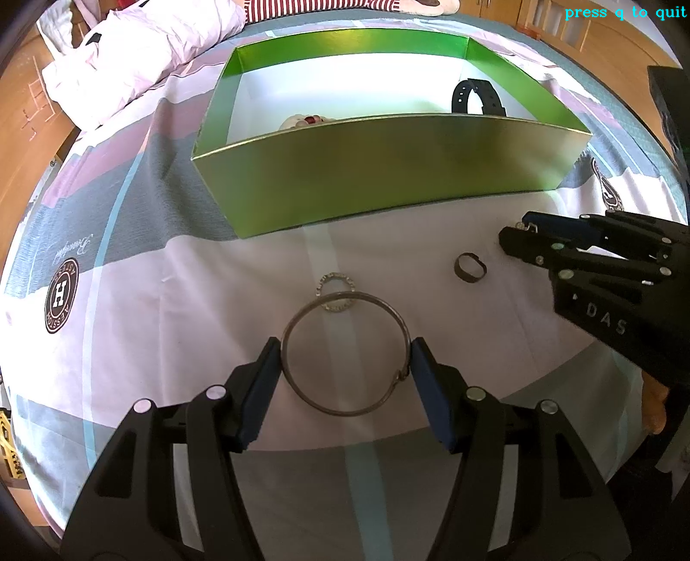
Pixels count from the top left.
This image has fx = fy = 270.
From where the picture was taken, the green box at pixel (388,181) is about 14.3 centimeters away.
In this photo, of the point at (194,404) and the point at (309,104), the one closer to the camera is the point at (194,404).
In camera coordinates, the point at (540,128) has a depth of 11.3 centimeters.
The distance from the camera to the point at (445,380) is 8.1 centimeters.
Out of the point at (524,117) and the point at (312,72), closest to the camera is the point at (524,117).
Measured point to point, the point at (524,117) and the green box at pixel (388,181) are 18.9 centimeters apart.
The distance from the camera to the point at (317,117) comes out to 16.0 centimeters.
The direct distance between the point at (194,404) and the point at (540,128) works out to 22.0 centimeters.
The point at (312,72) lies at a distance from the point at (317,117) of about 13.1 centimeters.
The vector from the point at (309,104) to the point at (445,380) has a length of 26.4 centimeters.
